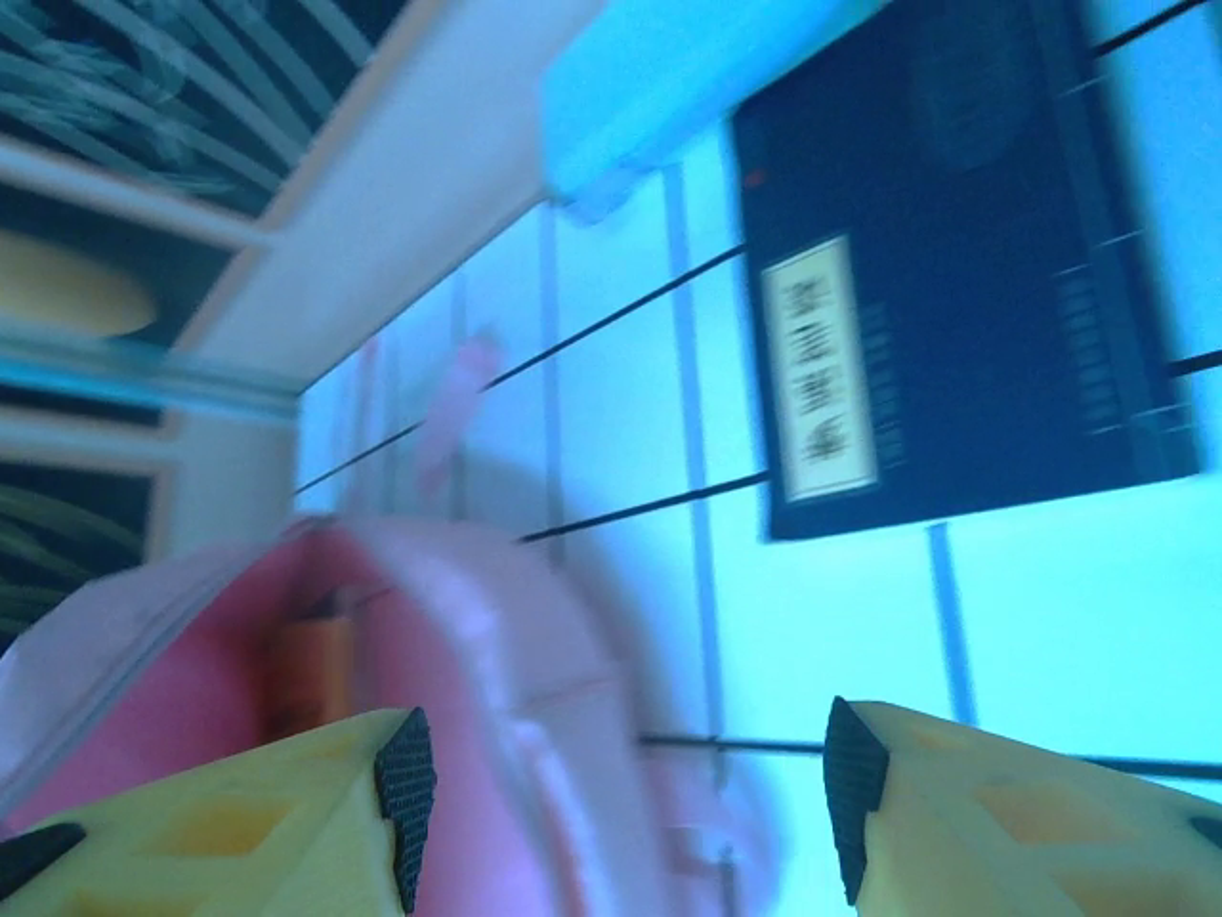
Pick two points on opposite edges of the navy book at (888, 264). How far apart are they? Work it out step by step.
Physical size ≈ 12.7 cm
Endpoints: (749, 285), (1133, 229)
Apparent size = sqrt((1133 - 749)^2 + (285 - 229)^2) = 388 px
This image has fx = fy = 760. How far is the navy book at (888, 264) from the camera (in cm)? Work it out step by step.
Depth = focal length * physical size / apparent size = 760 * 12.7 / 388 = 24.9 cm
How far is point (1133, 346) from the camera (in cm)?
19.8
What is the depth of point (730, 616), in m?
0.30
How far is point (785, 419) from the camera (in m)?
0.28
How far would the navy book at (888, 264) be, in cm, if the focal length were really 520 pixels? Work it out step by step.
Depth = focal length * physical size / apparent size = 520 * 12.7 / 388 = 17.0 cm
